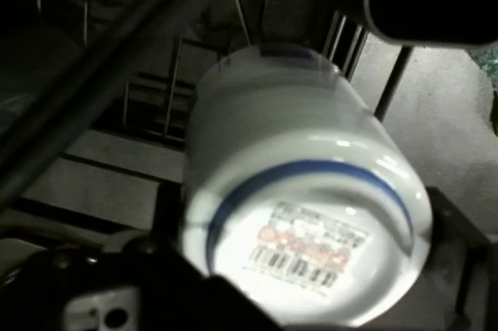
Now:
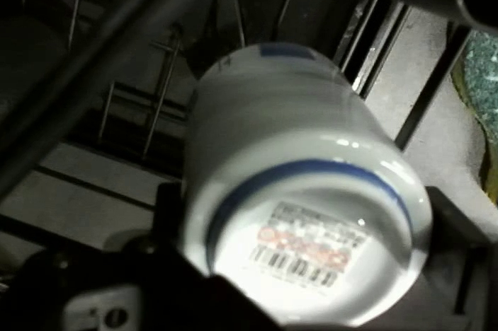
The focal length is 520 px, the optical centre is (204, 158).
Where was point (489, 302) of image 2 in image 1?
on the gripper
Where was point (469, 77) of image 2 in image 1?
hidden
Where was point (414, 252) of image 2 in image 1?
moved
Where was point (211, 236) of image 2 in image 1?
moved
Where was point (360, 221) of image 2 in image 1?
moved
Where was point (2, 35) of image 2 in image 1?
[24, 47]
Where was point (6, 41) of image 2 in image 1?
[27, 52]
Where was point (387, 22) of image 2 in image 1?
out of view
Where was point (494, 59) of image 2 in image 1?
hidden
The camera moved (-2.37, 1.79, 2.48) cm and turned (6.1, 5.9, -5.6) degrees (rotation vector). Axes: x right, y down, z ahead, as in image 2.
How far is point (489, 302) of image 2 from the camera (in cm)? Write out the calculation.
Same point in image 1: it moves with the camera, so can't triangulate
Depth by eye ~ 9.5 cm
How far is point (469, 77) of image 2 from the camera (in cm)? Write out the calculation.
Same point in image 1: hidden, so can't triangulate
Depth by eye ~ 27.1 cm
